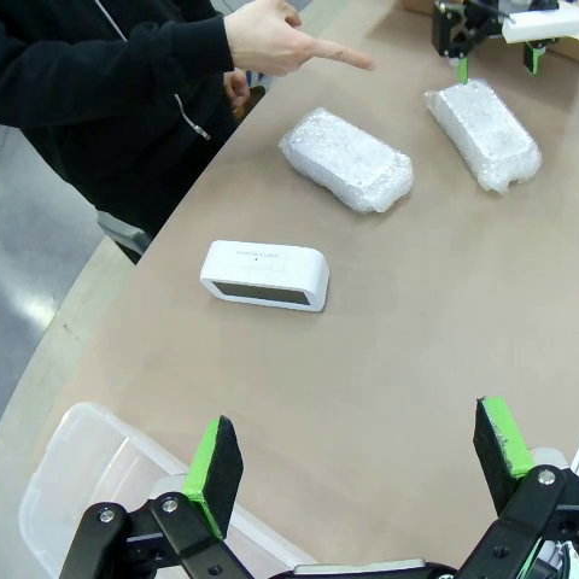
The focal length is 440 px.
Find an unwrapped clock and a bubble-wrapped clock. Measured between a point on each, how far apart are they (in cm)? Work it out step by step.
Unwrapped clock: pixel (263, 273), depth: about 45.0 cm
Bubble-wrapped clock: pixel (345, 158), depth: about 50.9 cm
Difference across the image: about 16.6 cm
Depth difference = 50.9 - 45.0 = 5.9 cm
Straight-line distance = sqrt(difference across the image^2 + depth difference^2) = sqrt(16.6^2 + 5.9^2) = 17.6 cm
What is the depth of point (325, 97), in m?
0.622
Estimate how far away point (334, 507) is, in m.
0.421
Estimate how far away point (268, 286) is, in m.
0.448
